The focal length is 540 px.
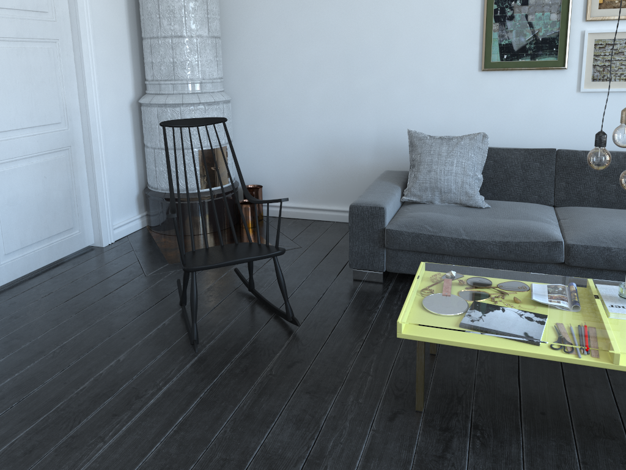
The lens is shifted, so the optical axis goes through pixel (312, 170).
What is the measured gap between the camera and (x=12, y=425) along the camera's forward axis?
2.03 meters

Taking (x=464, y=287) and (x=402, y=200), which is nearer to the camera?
(x=402, y=200)

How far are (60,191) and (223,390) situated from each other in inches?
83.6

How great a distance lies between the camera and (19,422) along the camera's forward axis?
6.71 feet

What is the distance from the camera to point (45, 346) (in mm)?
2589

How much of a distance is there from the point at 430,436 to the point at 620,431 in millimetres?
679

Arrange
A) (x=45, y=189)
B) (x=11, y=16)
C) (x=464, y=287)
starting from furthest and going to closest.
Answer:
(x=464, y=287) > (x=45, y=189) > (x=11, y=16)

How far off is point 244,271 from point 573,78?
2.58m

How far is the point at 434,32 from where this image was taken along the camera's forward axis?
155 inches

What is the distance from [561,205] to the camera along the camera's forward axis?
11.4 feet

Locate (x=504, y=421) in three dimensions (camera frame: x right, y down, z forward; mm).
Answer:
(705, 924, 1988)

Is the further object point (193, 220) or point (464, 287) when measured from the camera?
point (464, 287)

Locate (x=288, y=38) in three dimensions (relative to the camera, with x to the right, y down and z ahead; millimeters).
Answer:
(-193, -1054, 4307)

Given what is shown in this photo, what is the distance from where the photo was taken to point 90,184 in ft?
12.8

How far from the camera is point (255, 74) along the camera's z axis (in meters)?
4.46

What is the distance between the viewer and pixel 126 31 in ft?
13.6

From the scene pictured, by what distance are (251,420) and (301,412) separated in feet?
0.62

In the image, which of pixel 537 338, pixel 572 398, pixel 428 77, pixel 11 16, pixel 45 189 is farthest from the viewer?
pixel 537 338

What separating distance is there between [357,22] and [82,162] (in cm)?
227

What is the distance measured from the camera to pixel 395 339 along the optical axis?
258 centimetres

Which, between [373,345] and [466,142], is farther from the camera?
[466,142]

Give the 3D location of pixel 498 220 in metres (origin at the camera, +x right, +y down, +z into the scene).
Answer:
(1.08, 0.29, 3.13)

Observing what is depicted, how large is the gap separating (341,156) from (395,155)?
0.44m
